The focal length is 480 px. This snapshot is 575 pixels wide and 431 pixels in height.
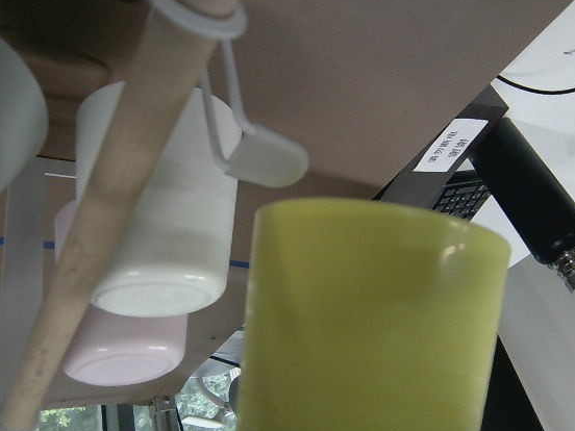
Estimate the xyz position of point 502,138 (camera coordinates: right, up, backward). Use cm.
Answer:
(26.5, 9.4, -58.4)

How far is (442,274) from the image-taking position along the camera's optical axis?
11.7 cm

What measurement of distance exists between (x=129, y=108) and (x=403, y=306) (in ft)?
0.251

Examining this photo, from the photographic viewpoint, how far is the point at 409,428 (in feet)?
0.380

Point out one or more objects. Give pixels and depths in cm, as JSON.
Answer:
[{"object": "yellow-green cup", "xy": [371, 336], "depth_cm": 11.5}, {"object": "pink cup", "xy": [123, 354], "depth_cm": 22.2}, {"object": "white cup", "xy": [164, 223], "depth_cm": 17.5}]

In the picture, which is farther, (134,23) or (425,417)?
(134,23)

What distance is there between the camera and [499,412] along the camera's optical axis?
1.376 ft

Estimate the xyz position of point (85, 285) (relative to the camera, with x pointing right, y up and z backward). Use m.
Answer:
(-0.060, -0.021, -0.146)

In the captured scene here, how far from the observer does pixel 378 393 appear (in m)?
0.115

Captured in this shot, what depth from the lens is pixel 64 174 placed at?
334 mm

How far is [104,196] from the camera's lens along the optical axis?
119 millimetres

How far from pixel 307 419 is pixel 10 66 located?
0.502ft

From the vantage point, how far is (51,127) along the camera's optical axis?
0.309 metres

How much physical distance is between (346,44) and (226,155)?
0.172m

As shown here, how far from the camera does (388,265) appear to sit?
11.5 cm

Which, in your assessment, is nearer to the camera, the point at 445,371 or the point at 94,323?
the point at 445,371

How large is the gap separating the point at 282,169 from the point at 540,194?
0.482m

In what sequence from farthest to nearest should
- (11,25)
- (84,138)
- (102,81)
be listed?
(102,81) > (11,25) > (84,138)
